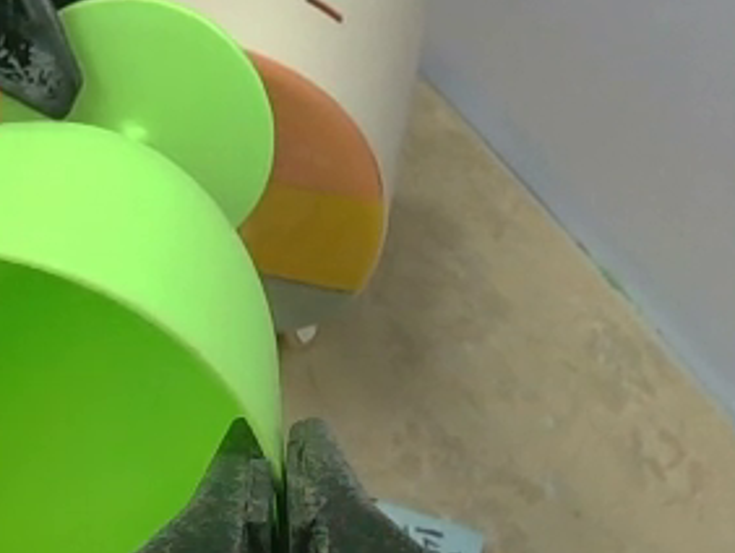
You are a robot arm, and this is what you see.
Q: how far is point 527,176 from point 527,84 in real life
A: 7.3 cm
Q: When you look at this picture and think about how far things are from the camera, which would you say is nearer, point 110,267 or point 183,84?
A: point 110,267
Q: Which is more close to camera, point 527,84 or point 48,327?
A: point 48,327
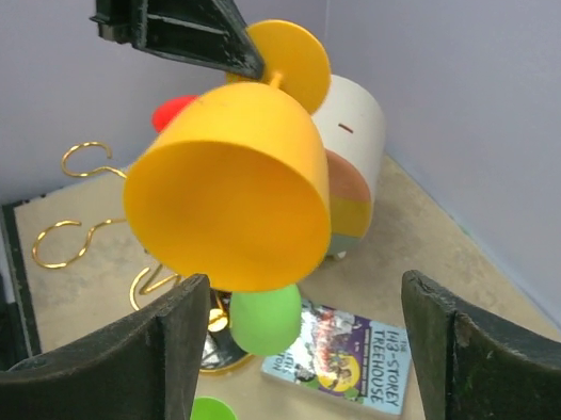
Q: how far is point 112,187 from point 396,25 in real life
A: 61.2 cm
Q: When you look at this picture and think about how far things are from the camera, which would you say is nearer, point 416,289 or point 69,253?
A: point 416,289
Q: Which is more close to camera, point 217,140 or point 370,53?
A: point 217,140
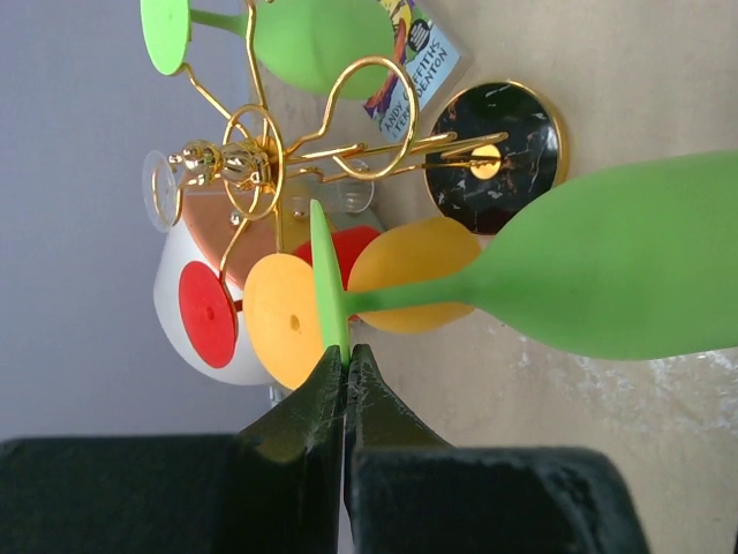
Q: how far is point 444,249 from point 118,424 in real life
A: 63.4 cm
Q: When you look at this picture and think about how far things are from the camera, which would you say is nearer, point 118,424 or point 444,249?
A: point 444,249
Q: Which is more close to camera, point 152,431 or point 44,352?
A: point 44,352
